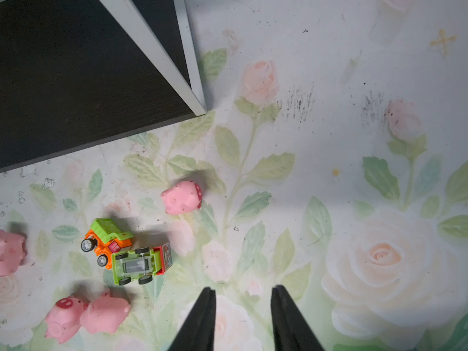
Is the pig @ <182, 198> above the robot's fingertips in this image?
yes

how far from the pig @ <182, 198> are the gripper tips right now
approx 5.0 inches

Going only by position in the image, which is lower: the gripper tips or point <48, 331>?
point <48, 331>

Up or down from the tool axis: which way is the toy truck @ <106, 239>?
down

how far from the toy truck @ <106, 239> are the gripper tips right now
approx 7.3 inches

